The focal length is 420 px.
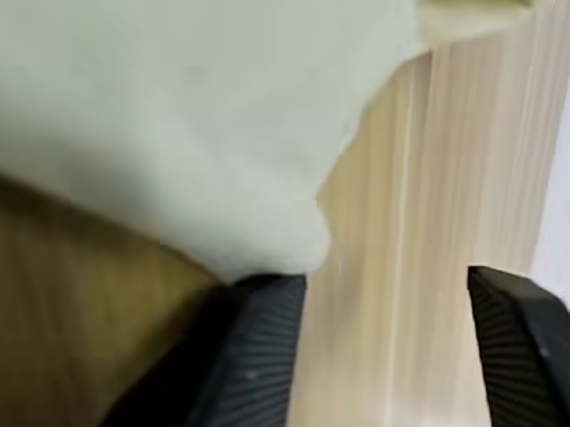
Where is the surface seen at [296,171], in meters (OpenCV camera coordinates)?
(0.003, -0.009, 0.091)

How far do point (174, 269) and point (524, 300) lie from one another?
0.062 meters

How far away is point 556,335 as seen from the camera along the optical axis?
62 millimetres

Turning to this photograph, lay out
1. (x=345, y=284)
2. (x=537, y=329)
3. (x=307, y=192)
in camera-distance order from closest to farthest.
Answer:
(x=537, y=329)
(x=307, y=192)
(x=345, y=284)

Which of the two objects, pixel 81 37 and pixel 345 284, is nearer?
pixel 81 37

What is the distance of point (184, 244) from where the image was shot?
75 mm

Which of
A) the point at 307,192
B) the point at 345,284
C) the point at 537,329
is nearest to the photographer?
the point at 537,329

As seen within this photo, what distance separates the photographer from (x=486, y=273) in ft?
0.280

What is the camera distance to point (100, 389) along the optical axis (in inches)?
3.06

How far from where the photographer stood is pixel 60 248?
0.069 m

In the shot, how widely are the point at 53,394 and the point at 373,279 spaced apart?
104 mm

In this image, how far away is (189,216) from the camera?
2.90 inches

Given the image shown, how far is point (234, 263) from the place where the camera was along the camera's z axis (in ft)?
0.267

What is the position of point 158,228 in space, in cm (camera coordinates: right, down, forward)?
(-2.1, 0.3, 7.4)

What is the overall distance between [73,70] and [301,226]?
0.047 m

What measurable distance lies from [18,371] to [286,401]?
0.045 metres

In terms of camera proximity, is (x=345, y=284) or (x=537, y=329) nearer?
(x=537, y=329)

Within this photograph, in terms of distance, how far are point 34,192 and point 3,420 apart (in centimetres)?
3.5

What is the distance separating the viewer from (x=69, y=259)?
0.070 metres

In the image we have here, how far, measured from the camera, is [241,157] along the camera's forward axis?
7.9 centimetres

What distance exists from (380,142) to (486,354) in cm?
6.9

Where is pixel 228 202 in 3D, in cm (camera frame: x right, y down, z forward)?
(-1.0, -0.2, 7.7)

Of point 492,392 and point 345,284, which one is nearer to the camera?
point 492,392
